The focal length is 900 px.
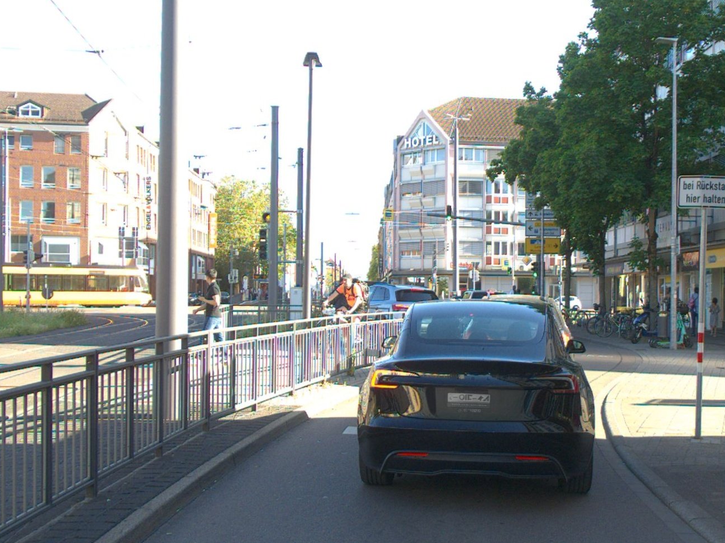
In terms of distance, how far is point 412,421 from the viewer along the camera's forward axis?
252 inches

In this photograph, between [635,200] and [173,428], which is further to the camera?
[635,200]

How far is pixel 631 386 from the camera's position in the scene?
1447 cm

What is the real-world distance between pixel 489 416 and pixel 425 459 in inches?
21.2

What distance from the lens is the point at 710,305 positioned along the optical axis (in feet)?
104

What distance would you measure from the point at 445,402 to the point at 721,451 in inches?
153

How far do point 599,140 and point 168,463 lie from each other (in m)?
23.8

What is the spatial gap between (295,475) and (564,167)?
2227cm

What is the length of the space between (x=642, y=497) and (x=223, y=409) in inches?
206

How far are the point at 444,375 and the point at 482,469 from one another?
685 millimetres

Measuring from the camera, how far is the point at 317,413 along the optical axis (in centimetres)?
1092

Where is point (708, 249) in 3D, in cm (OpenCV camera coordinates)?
(1258, -75, 3209)

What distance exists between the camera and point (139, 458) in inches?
275

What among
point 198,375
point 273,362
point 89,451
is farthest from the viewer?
point 273,362

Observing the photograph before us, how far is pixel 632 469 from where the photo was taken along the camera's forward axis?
787cm

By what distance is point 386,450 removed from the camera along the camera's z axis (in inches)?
258

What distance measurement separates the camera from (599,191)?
27722mm

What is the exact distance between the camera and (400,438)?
20.8ft

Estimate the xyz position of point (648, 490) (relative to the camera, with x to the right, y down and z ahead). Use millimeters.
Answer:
(2272, 1664, 7004)

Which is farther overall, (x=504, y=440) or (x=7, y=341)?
(x=7, y=341)

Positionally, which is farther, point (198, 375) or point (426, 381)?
point (198, 375)

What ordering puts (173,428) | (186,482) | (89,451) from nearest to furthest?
1. (89,451)
2. (186,482)
3. (173,428)

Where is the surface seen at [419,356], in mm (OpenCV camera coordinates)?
(416, 592, 6511)
